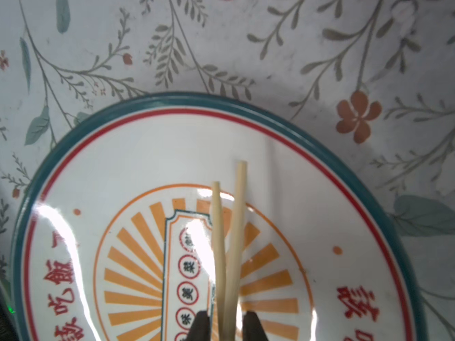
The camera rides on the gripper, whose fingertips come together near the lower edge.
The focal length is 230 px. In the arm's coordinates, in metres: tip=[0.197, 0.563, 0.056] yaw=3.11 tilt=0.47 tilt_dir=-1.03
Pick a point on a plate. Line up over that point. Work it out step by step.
Plate: at (114, 165)
Where the gripper would land: (234, 313)
Gap right in the picture ≈ -0.061 m
Gap up in the picture ≈ 0.063 m
Picture right, in the arm's axes = (cos(yaw), sin(yaw)) = (cos(3.11), sin(3.11)) = (-1.000, 0.032)
Picture up, in the arm's axes = (-sin(yaw), cos(yaw)) = (-0.032, -1.000)
Move = gap right · picture right + gap up · picture up = -0.061 · (-1.000, 0.032) + 0.063 · (-0.032, -1.000) = (0.059, -0.065) m
New position = tip + move = (0.197, 0.563) + (0.059, -0.065) = (0.256, 0.498) m
Distance to move = √(0.059² + (-0.065)²) = 0.088 m
Lined up before the move (within 0.02 m)? 0.088 ≥ 0.02, so no
